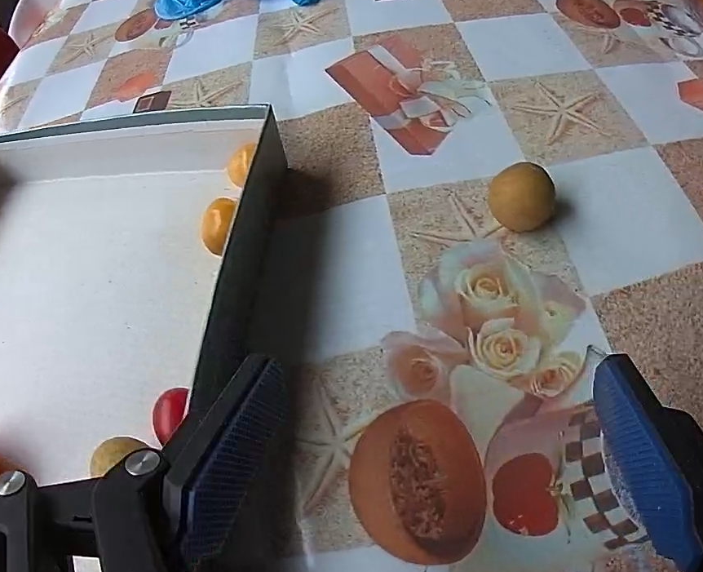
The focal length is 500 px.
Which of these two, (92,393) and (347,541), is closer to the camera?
(347,541)

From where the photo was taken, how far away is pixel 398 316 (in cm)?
17.8

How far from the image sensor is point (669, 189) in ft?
0.604

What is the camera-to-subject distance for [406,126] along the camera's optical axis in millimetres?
228

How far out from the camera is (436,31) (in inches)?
10.64

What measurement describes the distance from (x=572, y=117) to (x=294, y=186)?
0.136 metres

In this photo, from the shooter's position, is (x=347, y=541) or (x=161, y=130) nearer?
(x=347, y=541)

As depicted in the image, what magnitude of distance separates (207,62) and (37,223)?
0.146 meters

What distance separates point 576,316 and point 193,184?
176 mm

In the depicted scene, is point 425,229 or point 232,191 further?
point 232,191

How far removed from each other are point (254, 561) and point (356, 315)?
0.307 feet

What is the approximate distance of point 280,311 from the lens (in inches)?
7.39

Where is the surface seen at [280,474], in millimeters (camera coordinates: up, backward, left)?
(-61, -156, 24)

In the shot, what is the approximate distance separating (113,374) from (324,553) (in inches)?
4.05

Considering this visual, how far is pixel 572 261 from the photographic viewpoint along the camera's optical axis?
0.176 meters

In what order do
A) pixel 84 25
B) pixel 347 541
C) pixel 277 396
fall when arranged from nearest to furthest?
pixel 277 396 → pixel 347 541 → pixel 84 25

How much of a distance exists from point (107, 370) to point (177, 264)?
0.053m

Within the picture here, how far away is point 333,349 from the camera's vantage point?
176 mm

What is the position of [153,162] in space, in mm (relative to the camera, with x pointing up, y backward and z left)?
(58, -234, 101)

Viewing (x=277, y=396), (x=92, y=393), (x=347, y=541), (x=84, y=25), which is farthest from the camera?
(x=84, y=25)

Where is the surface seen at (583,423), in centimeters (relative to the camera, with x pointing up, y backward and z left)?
(-4.6, -14.6, -7.3)

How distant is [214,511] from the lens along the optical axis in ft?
0.265

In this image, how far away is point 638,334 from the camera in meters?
0.157
